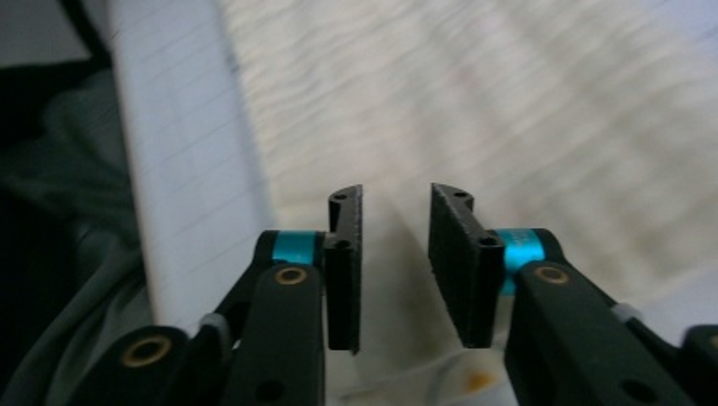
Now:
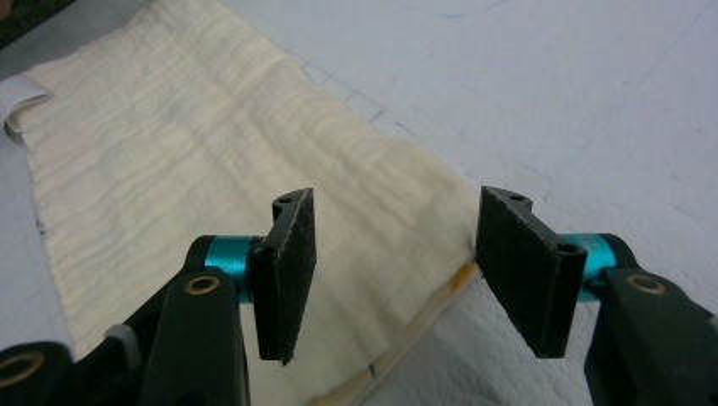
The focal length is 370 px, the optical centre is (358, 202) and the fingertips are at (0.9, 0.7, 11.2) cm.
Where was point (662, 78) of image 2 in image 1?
out of view
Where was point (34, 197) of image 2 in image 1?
[227, 29]
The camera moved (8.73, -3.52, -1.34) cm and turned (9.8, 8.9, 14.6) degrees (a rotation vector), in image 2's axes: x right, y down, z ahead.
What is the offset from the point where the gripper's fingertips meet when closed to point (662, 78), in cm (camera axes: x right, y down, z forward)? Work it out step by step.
In image 1: out of view, so can't triangulate
Depth by eye ≈ 13.6 cm
Right of the camera = (x − centre x) × depth / focal length = (662 − 358) × 13.6 / 370 = 11.2 cm
Down from the camera = (y − centre y) × depth / focal length = (78 − 202) × 13.6 / 370 = -4.6 cm
From the fingertips = (right, down, depth) − fingertips = (11.2, -4.6, 13.6) − (0.9, 0.7, 11.2) = (10.3, -5.3, 2.4) cm
Between the fingers? no
